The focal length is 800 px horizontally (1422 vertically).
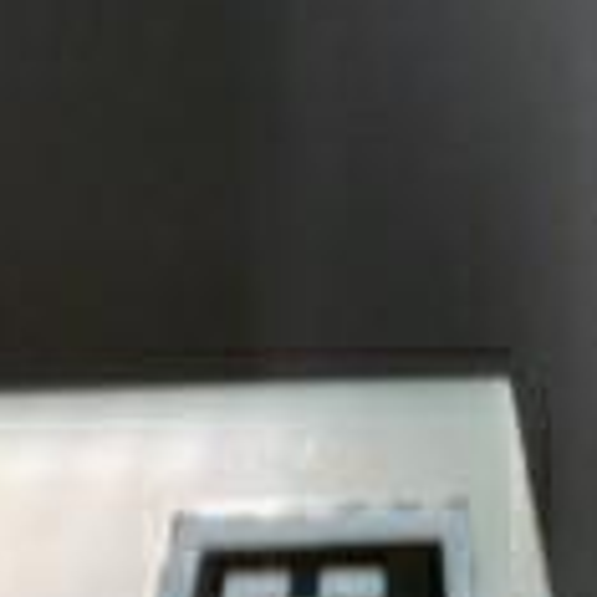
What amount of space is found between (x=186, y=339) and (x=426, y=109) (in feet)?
0.120

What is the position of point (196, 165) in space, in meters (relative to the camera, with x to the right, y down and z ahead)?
(-0.013, -0.010, 0.106)

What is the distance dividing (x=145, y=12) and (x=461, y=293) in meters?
0.046

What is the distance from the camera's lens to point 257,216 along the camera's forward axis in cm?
10.7

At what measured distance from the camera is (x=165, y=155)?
0.106m

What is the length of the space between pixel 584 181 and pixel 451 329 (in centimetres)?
2.2

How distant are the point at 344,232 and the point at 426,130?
1.3 cm

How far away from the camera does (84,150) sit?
0.106 meters

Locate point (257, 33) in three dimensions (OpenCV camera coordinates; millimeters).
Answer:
(-5, -18, 102)

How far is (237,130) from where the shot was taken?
0.105 meters

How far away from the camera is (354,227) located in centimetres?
10.8

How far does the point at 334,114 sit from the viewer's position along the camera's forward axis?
0.104 meters

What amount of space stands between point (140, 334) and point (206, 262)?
1.1 centimetres

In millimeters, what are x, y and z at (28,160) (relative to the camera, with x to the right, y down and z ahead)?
(-33, -10, 106)

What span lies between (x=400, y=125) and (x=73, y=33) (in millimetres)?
41

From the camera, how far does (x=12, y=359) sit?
11.1cm

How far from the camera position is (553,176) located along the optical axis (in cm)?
10.7

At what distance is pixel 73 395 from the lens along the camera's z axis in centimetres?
11.2
